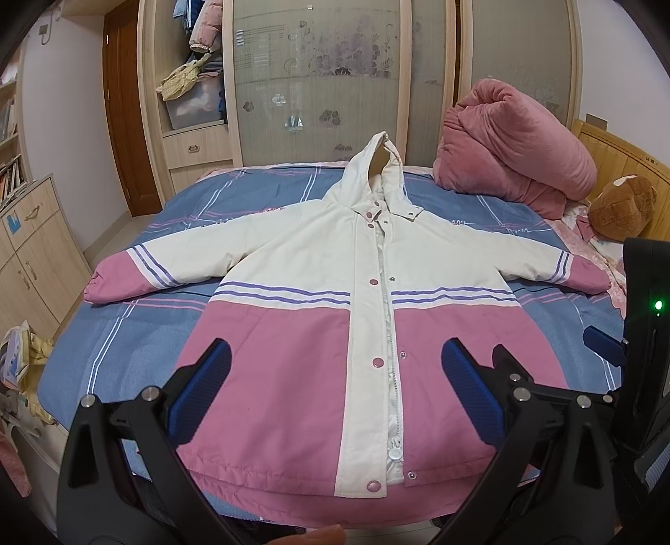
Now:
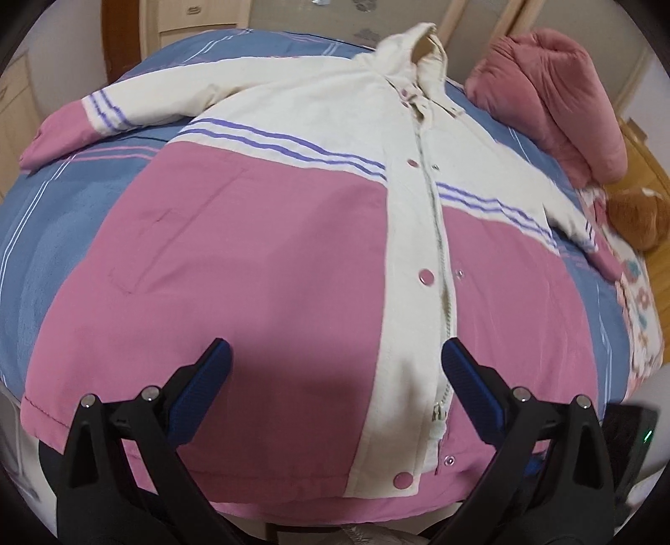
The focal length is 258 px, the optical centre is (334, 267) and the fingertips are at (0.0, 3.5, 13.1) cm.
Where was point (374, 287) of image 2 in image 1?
[341, 374]
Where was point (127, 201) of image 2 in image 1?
[193, 342]
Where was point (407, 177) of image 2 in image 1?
[367, 296]
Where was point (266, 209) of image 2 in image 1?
[276, 340]
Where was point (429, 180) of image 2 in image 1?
[385, 292]
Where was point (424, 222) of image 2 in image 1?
[377, 327]
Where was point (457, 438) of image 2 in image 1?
[413, 459]
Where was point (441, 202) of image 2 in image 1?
[394, 307]
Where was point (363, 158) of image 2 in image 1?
[334, 291]
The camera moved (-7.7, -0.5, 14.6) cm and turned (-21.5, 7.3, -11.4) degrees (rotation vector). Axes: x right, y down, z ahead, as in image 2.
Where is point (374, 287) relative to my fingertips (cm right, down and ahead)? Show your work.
In image 1: (341, 374)
Lens distortion: small
With the camera's turn undone = (341, 374) rotated by (21.5, -7.3, 11.4) degrees = (298, 269)
Shift in x = 298 - 374 = -76 px
Pixels from centre = 298 - 334 = -36 px
Depth = (focal length · move right - pixels from centre · move ahead) / shift = (258 · (-7.7) - (-36) · 14.6) / (-76) = (-1986.6 - (-525.6)) / (-76) = -1461 / (-76) = 19.2 cm
Right of the camera = (x - centre x) · depth / focal length = (374 - 334) · 19.2 / 258 = 3.0 cm
Down from the camera = (y - centre y) · depth / focal length = (287 - 267) · 19.2 / 258 = 1.5 cm
Offset = (right, down, depth) - fingertips = (3.0, 1.5, 19.2) - (0.0, 3.5, 13.1) = (3.0, -2.0, 6.1) cm
Is that point where the fingertips would close? no
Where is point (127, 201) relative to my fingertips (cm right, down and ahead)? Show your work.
In image 1: (193, 342)
Lens distortion: too large to triangulate
Depth ≈ 15.9 cm
Right of the camera ≈ -17.3 cm
Down from the camera ≈ -5.5 cm
Offset = (right, down, depth) - fingertips = (-17.3, -5.5, 15.9) - (0.0, 3.5, 13.1) = (-17.3, -9.0, 2.8) cm
Is that point where the fingertips would close? no
